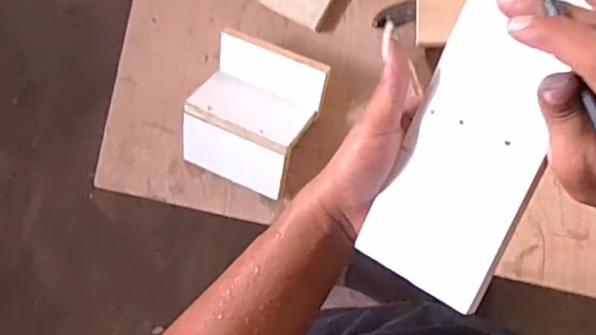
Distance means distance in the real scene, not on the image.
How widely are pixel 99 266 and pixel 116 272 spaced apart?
5.1cm

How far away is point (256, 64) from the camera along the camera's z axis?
71.1 cm

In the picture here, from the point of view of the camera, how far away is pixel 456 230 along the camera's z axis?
34.7 centimetres

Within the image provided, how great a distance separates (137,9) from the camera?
2.631 feet

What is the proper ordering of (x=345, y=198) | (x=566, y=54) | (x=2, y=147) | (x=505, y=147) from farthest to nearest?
1. (x=2, y=147)
2. (x=345, y=198)
3. (x=505, y=147)
4. (x=566, y=54)

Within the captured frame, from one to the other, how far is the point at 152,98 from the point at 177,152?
0.090 m

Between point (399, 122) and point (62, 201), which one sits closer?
point (399, 122)

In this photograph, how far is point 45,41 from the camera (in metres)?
1.516

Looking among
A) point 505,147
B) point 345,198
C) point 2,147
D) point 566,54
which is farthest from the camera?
point 2,147

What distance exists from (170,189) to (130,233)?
0.840 meters

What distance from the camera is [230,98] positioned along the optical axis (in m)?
0.708

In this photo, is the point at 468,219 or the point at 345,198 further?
the point at 345,198

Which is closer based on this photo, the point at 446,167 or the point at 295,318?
the point at 446,167

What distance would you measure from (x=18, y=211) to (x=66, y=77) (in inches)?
15.62

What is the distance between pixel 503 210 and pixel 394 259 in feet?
0.255

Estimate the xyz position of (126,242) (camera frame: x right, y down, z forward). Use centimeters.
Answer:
(-47.3, 20.7, 155.7)

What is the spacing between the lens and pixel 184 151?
754 mm

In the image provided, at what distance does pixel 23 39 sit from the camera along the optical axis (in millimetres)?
1534

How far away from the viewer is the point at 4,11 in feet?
5.122

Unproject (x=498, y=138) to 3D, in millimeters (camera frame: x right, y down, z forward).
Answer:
(124, -18, 336)

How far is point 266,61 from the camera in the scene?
2.310 ft

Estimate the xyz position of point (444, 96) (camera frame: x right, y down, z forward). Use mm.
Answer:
(97, -47, 359)

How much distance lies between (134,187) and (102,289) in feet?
3.002
